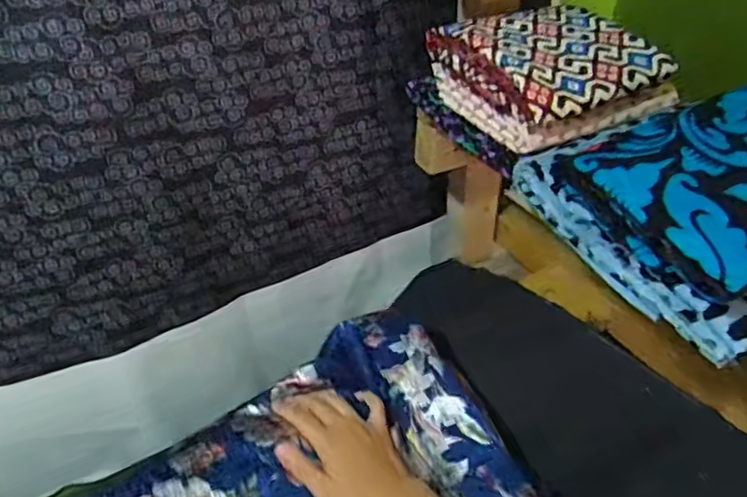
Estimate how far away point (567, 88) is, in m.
0.533
